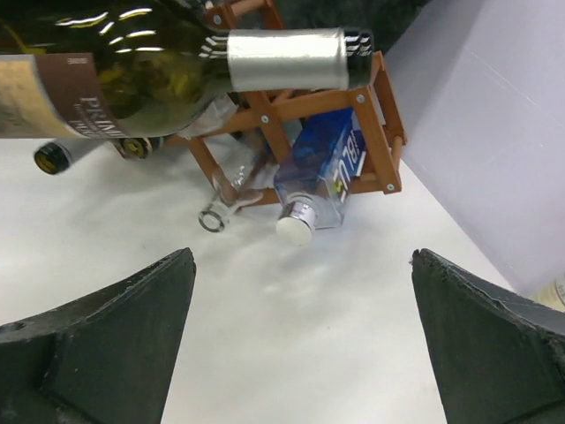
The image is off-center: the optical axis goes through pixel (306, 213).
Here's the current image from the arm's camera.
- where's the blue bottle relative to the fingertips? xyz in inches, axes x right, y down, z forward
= 0.5, -2.1, 7.9
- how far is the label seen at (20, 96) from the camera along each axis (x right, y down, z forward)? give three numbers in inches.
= -5.1, -2.1, 6.7
